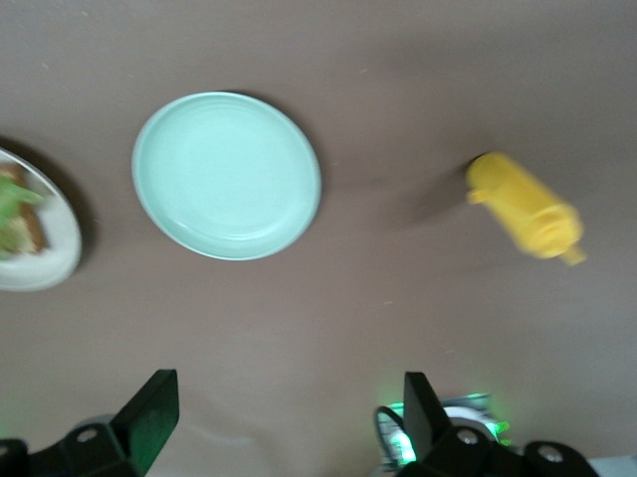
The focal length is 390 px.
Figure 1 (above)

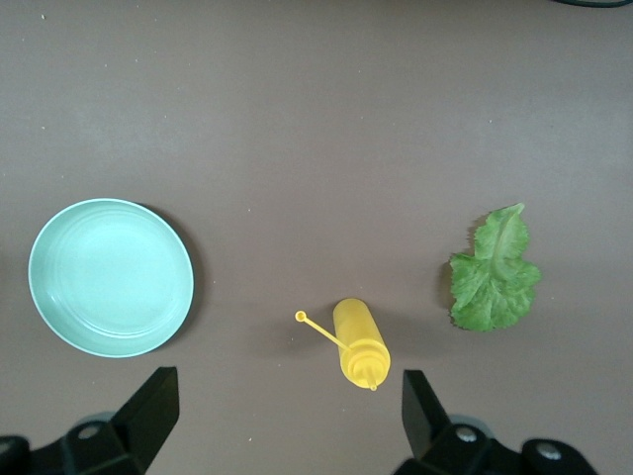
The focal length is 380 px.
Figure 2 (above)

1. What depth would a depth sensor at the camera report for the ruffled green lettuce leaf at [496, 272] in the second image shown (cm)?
48 cm
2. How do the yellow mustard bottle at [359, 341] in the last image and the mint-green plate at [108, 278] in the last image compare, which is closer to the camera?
the yellow mustard bottle
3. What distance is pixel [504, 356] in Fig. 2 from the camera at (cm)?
51 cm
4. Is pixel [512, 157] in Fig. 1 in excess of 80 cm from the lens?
no
